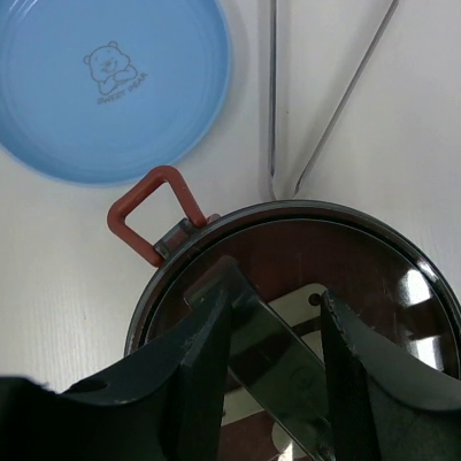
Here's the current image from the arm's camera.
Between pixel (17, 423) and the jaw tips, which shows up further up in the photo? the jaw tips
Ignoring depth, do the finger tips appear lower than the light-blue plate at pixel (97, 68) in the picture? yes
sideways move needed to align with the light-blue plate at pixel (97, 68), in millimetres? left 141mm
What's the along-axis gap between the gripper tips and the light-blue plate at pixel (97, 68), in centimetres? 25.2cm
